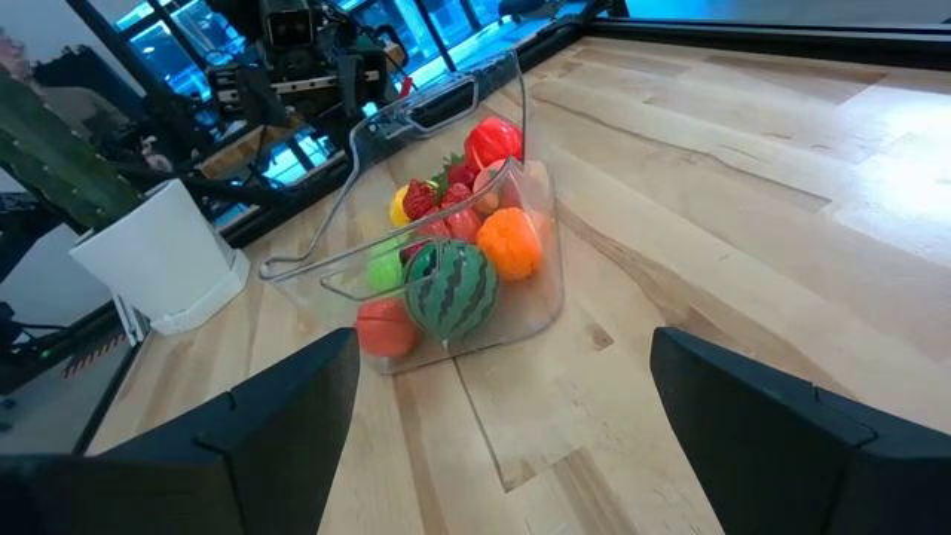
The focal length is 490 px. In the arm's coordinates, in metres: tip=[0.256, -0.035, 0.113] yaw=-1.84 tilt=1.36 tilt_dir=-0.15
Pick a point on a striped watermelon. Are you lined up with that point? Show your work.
Striped watermelon: pixel (450, 302)
Going straight down, the gripper lands: below the picture
Error right in the picture: about -0.069 m
Error up in the picture: about 0.146 m
Picture right, in the arm's axes = (cos(yaw), sin(yaw)) = (cos(-1.84), sin(-1.84)) = (-0.266, -0.964)
Picture up, in the arm's axes = (-sin(yaw), cos(yaw)) = (0.964, -0.266)
Move = error right * picture right + error up * picture up = -0.069 * (-0.266, -0.964) + 0.146 * (0.964, -0.266) = (0.159, 0.028) m
Goal = tip + move = (0.256, -0.035) + (0.159, 0.028) = (0.415, -0.007) m
Distance to move = sqrt(0.159^2 + 0.028^2) = 0.161 m
Lined up (within 0.02 m)? 0.161 >= 0.02, so no
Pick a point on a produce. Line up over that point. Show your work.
Produce: pixel (507, 238)
Going straight down, the gripper lands: below the picture
Error right in the picture: about -0.030 m
Error up in the picture: about 0.193 m
Picture right, in the arm's axes = (cos(yaw), sin(yaw)) = (cos(-1.84), sin(-1.84)) = (-0.266, -0.964)
Picture up, in the arm's axes = (-sin(yaw), cos(yaw)) = (0.964, -0.266)
Move = error right * picture right + error up * picture up = -0.030 * (-0.266, -0.964) + 0.193 * (0.964, -0.266) = (0.194, -0.022) m
Goal = tip + move = (0.256, -0.035) + (0.194, -0.022) = (0.450, -0.057) m
Distance to move = sqrt(0.194^2 + (-0.022)^2) = 0.195 m
Already lined up (within 0.02 m)? 0.195 >= 0.02, so no
